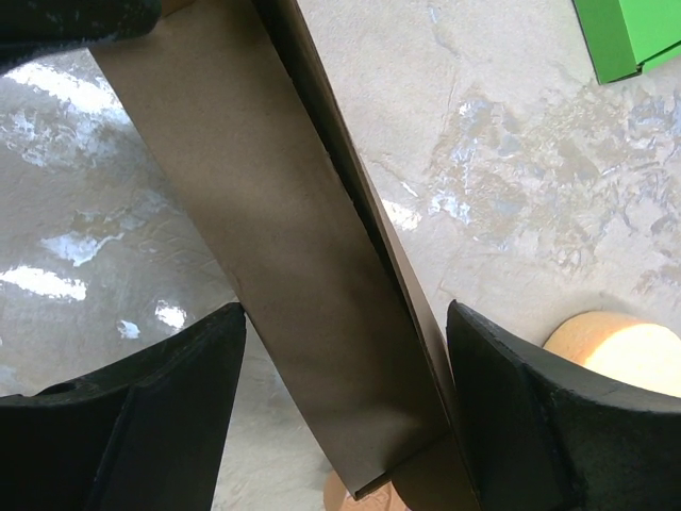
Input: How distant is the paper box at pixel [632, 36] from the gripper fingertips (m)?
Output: 0.247 metres
